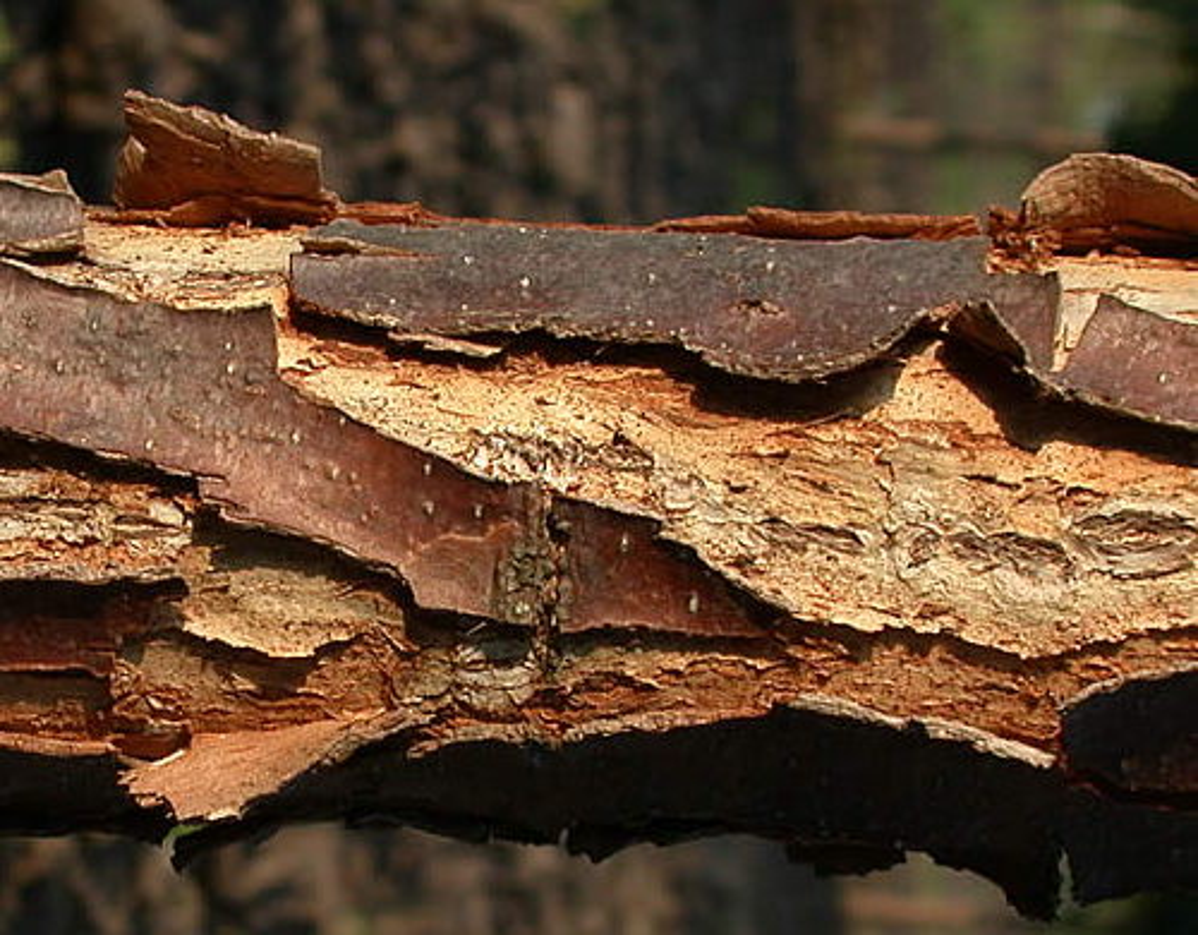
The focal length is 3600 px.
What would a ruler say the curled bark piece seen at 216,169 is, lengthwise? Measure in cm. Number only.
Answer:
2.2
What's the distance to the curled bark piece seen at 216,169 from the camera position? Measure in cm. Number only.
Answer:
35.6
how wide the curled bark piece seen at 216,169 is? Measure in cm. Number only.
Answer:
1.1
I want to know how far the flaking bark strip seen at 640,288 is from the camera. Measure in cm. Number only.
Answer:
34.1
